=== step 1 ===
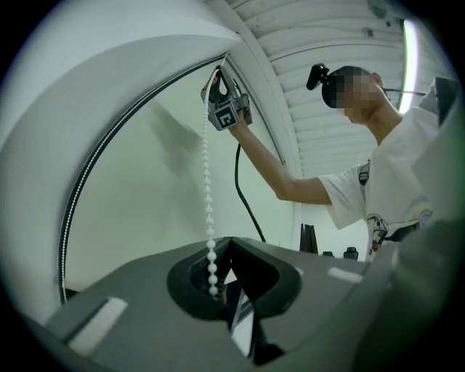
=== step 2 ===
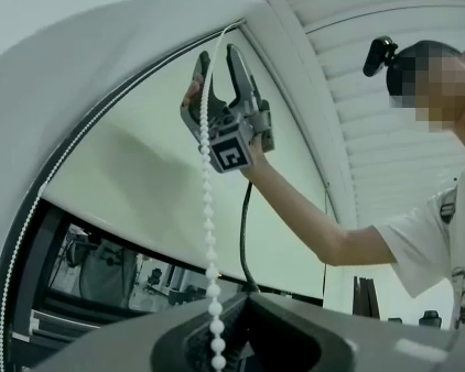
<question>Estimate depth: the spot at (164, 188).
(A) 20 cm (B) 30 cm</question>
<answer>B</answer>
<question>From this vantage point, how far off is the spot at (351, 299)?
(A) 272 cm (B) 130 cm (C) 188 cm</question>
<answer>C</answer>
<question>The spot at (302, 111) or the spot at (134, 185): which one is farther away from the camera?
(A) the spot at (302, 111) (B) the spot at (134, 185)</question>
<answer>A</answer>
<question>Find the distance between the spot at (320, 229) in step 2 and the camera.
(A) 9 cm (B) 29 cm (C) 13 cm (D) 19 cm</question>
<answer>B</answer>
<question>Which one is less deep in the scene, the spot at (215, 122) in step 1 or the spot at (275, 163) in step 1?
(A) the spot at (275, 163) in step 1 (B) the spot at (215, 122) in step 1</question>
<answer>B</answer>
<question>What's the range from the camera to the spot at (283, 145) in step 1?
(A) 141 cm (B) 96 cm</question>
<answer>A</answer>
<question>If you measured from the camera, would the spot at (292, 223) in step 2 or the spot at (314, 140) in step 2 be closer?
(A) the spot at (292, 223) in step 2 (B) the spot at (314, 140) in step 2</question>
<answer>A</answer>
